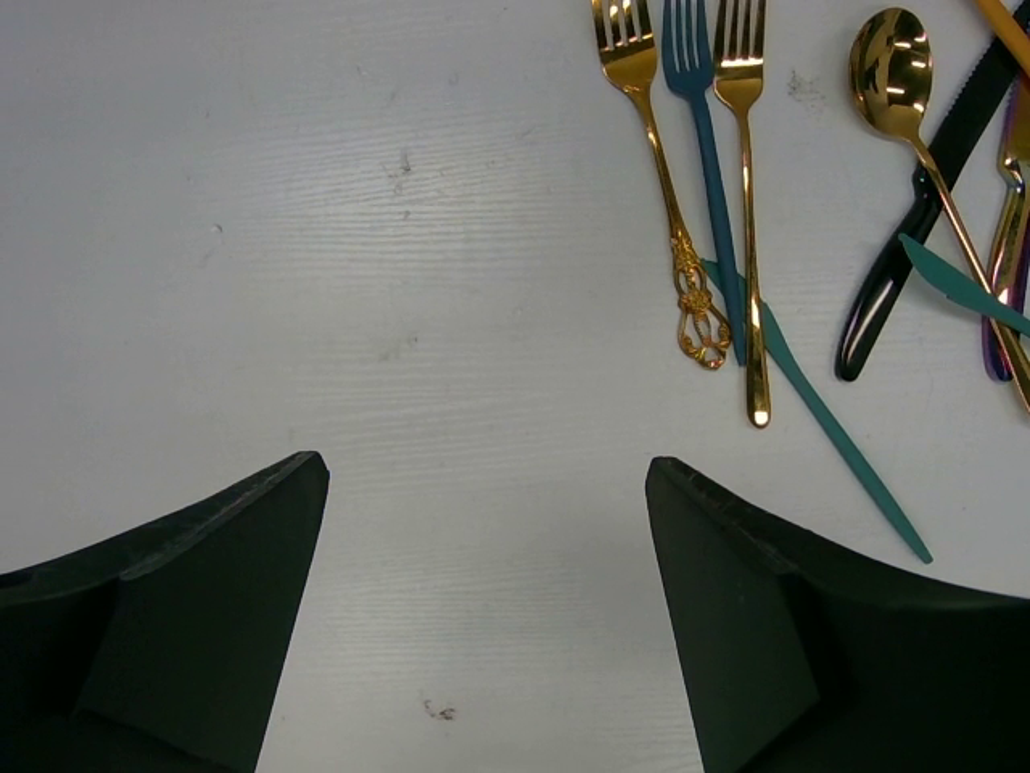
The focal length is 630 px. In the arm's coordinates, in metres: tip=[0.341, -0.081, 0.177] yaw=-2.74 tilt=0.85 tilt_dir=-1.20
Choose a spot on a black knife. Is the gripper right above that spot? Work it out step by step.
Black knife: pixel (900, 256)
Where the gripper would land: (489, 420)
Gap right in the image: about 0.196 m
Gap up in the image: about 0.079 m
Image right, in the arm's axes = (cos(yaw), sin(yaw)) = (cos(-2.74), sin(-2.74)) = (-0.920, -0.391)
Image up, in the arm's axes = (-sin(yaw), cos(yaw)) = (0.391, -0.920)
Move = gap right * image right + gap up * image up = 0.196 * (-0.920, -0.391) + 0.079 * (0.391, -0.920) = (-0.149, -0.149) m
Goal = tip + move = (0.341, -0.081) + (-0.149, -0.149) = (0.192, -0.230) m
Distance to move = sqrt((-0.149)^2 + (-0.149)^2) = 0.211 m
Lined up (within 0.02 m)? 0.211 >= 0.02, so no
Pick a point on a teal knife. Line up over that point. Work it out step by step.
Teal knife: pixel (837, 442)
Where the gripper would land: (489, 420)
Gap right in the image: about 0.171 m
Gap up in the image: about -0.011 m
Image right, in the arm's axes = (cos(yaw), sin(yaw)) = (cos(-2.74), sin(-2.74)) = (-0.920, -0.391)
Image up, in the arm's axes = (-sin(yaw), cos(yaw)) = (0.391, -0.920)
Move = gap right * image right + gap up * image up = 0.171 * (-0.920, -0.391) + (-0.011) * (0.391, -0.920) = (-0.162, -0.057) m
Goal = tip + move = (0.341, -0.081) + (-0.162, -0.057) = (0.179, -0.138) m
Distance to move = sqrt((-0.162)^2 + (-0.057)^2) = 0.172 m
Lined up to begin with (within 0.02 m)? 0.172 >= 0.02, so no
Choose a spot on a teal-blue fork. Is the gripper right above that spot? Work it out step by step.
Teal-blue fork: pixel (708, 177)
Where the gripper would land: (489, 420)
Gap right in the image: about 0.104 m
Gap up in the image: about 0.115 m
Image right, in the arm's axes = (cos(yaw), sin(yaw)) = (cos(-2.74), sin(-2.74)) = (-0.920, -0.391)
Image up, in the arm's axes = (-sin(yaw), cos(yaw)) = (0.391, -0.920)
Move = gap right * image right + gap up * image up = 0.104 * (-0.920, -0.391) + 0.115 * (0.391, -0.920) = (-0.051, -0.146) m
Goal = tip + move = (0.341, -0.081) + (-0.051, -0.146) = (0.290, -0.227) m
Distance to move = sqrt((-0.051)^2 + (-0.146)^2) = 0.155 m
Lined up (within 0.02 m)? 0.155 >= 0.02, so no
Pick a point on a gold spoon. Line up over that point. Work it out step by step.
Gold spoon: pixel (892, 65)
Where the gripper would land: (489, 420)
Gap right in the image: about 0.179 m
Gap up in the image: about 0.160 m
Image right, in the arm's axes = (cos(yaw), sin(yaw)) = (cos(-2.74), sin(-2.74)) = (-0.920, -0.391)
Image up, in the arm's axes = (-sin(yaw), cos(yaw)) = (0.391, -0.920)
Move = gap right * image right + gap up * image up = 0.179 * (-0.920, -0.391) + 0.160 * (0.391, -0.920) = (-0.102, -0.217) m
Goal = tip + move = (0.341, -0.081) + (-0.102, -0.217) = (0.239, -0.298) m
Distance to move = sqrt((-0.102)^2 + (-0.217)^2) = 0.240 m
Lined up to begin with (within 0.02 m)? 0.240 >= 0.02, so no
